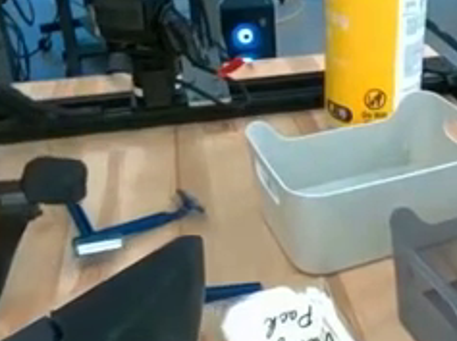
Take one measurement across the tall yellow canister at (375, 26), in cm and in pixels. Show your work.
True size ≈ 9.8 cm
Edges: (326, 26), (423, 26)
Size in the image = 423 - 326 = 97 px
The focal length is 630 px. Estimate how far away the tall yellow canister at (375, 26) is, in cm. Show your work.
Distance = focal length * true size / size in the image = 630 * 9.8 / 97 = 63.6 cm
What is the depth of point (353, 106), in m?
0.668
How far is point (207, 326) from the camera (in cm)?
45.4
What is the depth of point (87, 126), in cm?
72.3
